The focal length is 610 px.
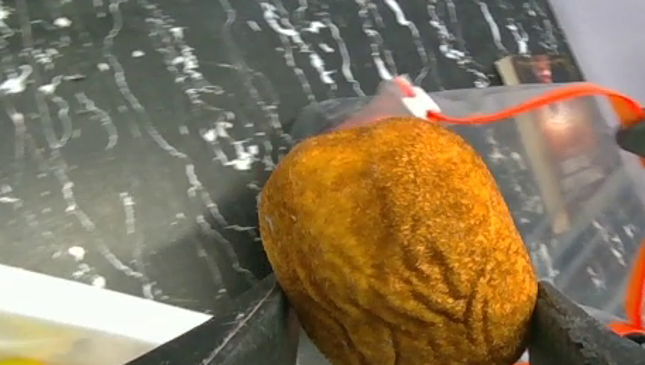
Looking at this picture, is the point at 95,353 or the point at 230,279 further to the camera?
the point at 230,279

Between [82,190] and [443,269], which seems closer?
[443,269]

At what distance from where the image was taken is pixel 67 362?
1.039 feet

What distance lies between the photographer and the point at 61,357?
313 mm

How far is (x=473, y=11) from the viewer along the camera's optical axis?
683mm

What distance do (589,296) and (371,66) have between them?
367 millimetres

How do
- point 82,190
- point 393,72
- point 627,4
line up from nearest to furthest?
point 82,190 → point 393,72 → point 627,4

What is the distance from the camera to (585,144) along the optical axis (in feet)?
2.378

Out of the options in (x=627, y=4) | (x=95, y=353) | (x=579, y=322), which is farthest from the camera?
(x=627, y=4)

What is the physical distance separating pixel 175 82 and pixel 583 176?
0.486 meters

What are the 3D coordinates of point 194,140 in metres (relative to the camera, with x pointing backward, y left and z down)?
(-0.458, 0.089, -0.030)

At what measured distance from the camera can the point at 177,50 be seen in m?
0.470

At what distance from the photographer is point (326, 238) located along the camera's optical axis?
0.117 metres

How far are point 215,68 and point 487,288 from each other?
1.316 feet

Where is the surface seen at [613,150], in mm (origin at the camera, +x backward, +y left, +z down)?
(-778, -392, -45)

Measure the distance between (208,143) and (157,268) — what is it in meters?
0.099

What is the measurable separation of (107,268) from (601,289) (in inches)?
21.51

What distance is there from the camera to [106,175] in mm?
418

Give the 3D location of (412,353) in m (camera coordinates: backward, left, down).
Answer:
(-0.114, -0.017, 0.033)

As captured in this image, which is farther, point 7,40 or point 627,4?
point 627,4

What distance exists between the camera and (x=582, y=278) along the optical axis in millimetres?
665

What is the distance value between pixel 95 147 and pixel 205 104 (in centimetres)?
8.6

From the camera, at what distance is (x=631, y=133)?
0.274 m
